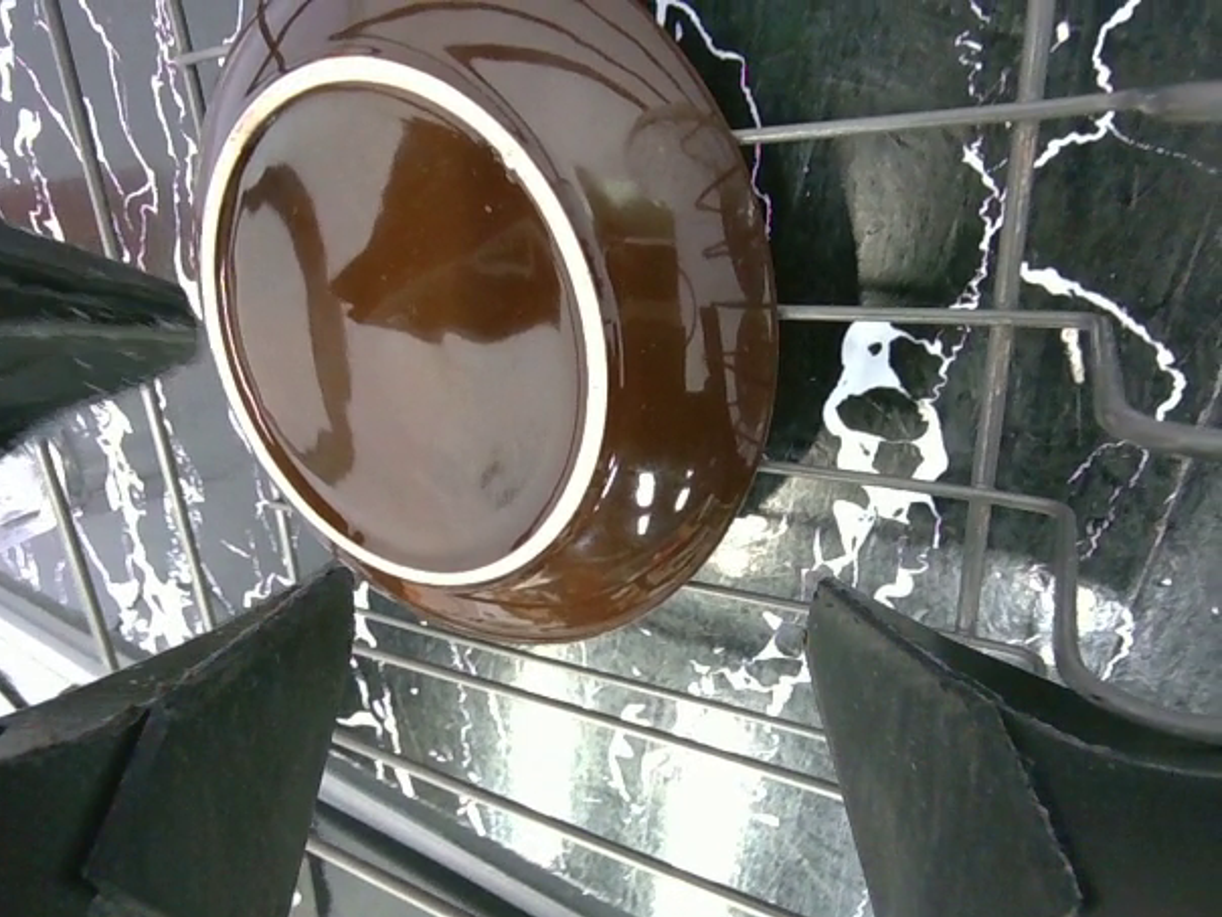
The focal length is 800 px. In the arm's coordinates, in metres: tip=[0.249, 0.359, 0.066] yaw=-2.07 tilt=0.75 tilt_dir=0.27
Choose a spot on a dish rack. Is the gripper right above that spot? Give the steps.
Dish rack: at (1188, 102)
Spot straight below the gripper: (615, 566)
Offset right in the picture ~ 0.080 m
Offset up in the picture ~ 0.083 m
Picture right, in the arm's axes = (cos(yaw), sin(yaw)) = (cos(-2.07), sin(-2.07)) = (-0.479, -0.878)
Picture up, in the arm's axes = (-sin(yaw), cos(yaw)) = (0.878, -0.479)
Move = offset right * picture right + offset up * picture up = 0.080 * (-0.479, -0.878) + 0.083 * (0.878, -0.479) = (0.035, -0.110) m
Target = tip + move = (0.249, 0.359) + (0.035, -0.110) = (0.284, 0.249) m
Length of the move = sqrt(0.035**2 + (-0.110)**2) = 0.115 m
Lined up (within 0.02 m)? 0.115 >= 0.02, so no
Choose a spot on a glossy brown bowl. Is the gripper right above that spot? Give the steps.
Glossy brown bowl: at (486, 268)
Spot straight below the gripper: (615, 566)
Offset right in the picture ~ -0.023 m
Offset up in the picture ~ 0.059 m
Picture right, in the arm's axes = (cos(yaw), sin(yaw)) = (cos(-2.07), sin(-2.07)) = (-0.479, -0.878)
Picture up, in the arm's axes = (-sin(yaw), cos(yaw)) = (0.878, -0.479)
Move = offset right * picture right + offset up * picture up = -0.023 * (-0.479, -0.878) + 0.059 * (0.878, -0.479) = (0.063, -0.008) m
Target = tip + move = (0.249, 0.359) + (0.063, -0.008) = (0.312, 0.351) m
Length of the move = sqrt(0.063**2 + (-0.008)**2) = 0.064 m
Lined up (within 0.02 m)? 0.064 >= 0.02, so no
